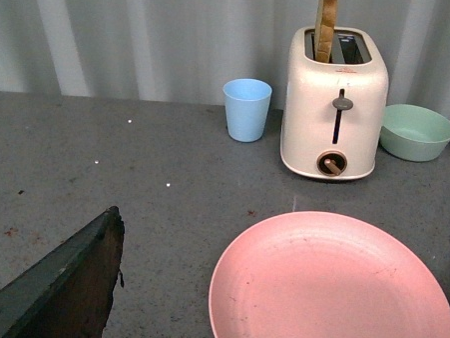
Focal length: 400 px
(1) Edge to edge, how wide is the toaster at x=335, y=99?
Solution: roughly 128 mm
